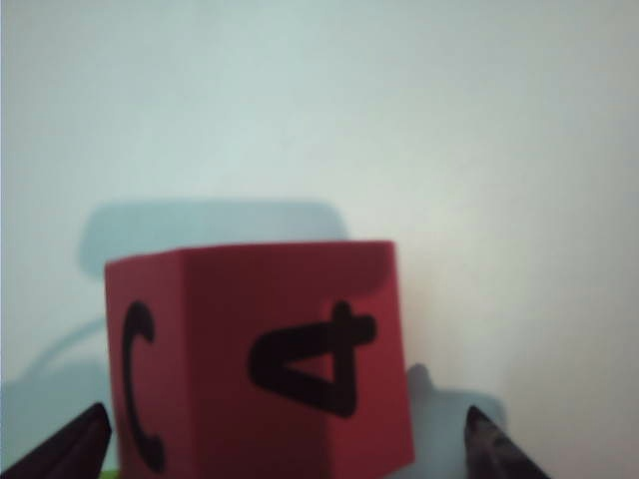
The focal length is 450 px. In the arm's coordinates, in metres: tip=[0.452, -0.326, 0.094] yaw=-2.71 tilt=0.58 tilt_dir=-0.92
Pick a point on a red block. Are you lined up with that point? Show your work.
Red block: pixel (256, 354)
Going straight down, the gripper lands at: (283, 422)
Gap right in the image ≈ -0.001 m
Gap up in the image ≈ 0.017 m
Image right, in the arm's axes = (cos(yaw), sin(yaw)) = (cos(-2.71), sin(-2.71)) = (-0.908, -0.418)
Image up, in the arm's axes = (-sin(yaw), cos(yaw)) = (0.418, -0.908)
Move = gap right * image right + gap up * image up = -0.001 * (-0.908, -0.418) + 0.017 * (0.418, -0.908) = (0.008, -0.015) m
Goal = tip + move = (0.452, -0.326) + (0.008, -0.015) = (0.460, -0.341) m
Length of the move = sqrt(0.008^2 + (-0.015)^2) = 0.017 m
Lined up (within 0.02 m)? 0.017 < 0.02, so yes
